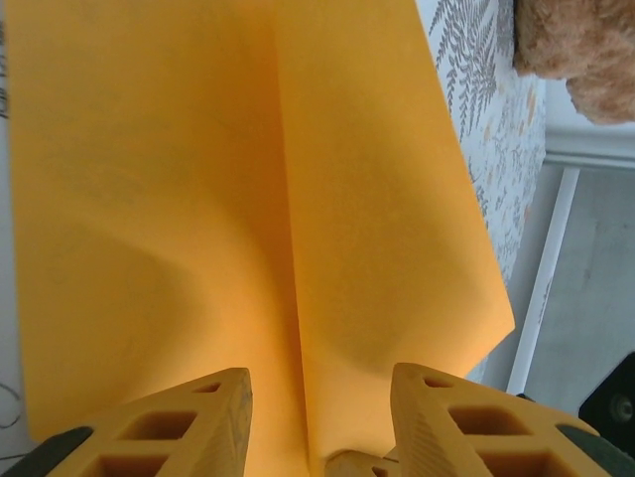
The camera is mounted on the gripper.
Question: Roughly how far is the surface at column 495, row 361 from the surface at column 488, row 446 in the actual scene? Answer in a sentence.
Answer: The direct distance between the surface at column 495, row 361 and the surface at column 488, row 446 works out to 77.7 cm.

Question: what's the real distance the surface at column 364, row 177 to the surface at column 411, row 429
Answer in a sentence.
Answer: Between the surface at column 364, row 177 and the surface at column 411, row 429, the distance is 6.0 cm.

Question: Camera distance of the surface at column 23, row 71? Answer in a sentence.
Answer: The camera depth at the surface at column 23, row 71 is 6.3 cm.

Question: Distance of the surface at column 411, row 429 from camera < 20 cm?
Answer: yes

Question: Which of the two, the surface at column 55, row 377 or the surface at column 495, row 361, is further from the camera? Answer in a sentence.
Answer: Checking the surface at column 55, row 377 against the surface at column 495, row 361, the farther from the camera turns out to be the surface at column 495, row 361.

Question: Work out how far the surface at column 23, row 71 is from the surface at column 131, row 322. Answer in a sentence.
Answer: The surface at column 23, row 71 and the surface at column 131, row 322 are 5.4 cm apart.

